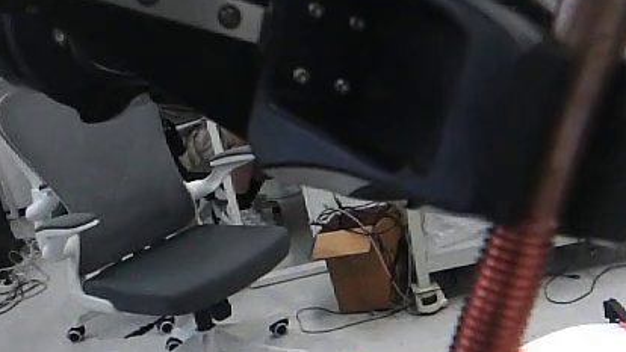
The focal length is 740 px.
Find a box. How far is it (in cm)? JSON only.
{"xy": [363, 253], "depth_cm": 238.6}
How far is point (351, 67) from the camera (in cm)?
12.8
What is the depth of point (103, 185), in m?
2.13
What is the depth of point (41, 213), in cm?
223.0
